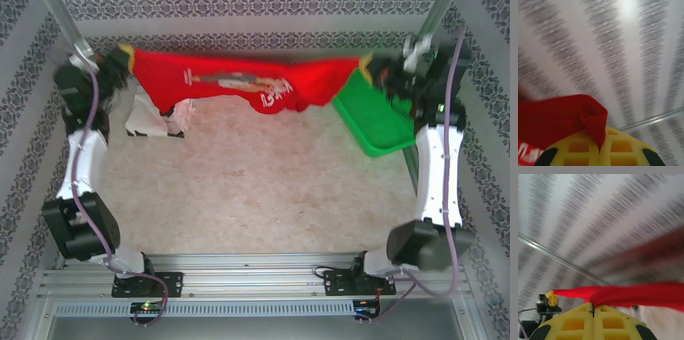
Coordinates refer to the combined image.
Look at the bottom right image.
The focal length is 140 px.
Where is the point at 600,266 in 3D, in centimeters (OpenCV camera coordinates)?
(-0.7, 6.6, 91.1)

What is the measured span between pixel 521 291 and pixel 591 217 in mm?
628

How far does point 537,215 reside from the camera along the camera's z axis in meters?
0.651

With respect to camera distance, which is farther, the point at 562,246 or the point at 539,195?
the point at 562,246

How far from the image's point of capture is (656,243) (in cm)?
55.6

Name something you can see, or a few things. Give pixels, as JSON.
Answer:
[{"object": "red fabric", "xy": [648, 293]}]

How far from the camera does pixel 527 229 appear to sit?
79.2cm

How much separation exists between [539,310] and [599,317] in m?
0.586

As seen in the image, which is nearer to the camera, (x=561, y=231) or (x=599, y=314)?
(x=599, y=314)

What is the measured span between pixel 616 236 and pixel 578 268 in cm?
50.0

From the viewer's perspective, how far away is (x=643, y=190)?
0.392 meters

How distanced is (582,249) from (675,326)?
1.890 feet

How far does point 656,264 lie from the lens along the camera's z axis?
0.678 m

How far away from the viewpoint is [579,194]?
47.0 centimetres

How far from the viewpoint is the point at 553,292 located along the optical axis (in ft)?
1.907

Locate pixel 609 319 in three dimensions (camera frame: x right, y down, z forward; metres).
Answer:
(0.004, 0.033, 0.071)

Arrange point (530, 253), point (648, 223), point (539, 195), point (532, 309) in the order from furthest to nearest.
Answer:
point (530, 253) > point (532, 309) > point (539, 195) > point (648, 223)

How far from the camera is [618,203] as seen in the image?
45.6 centimetres
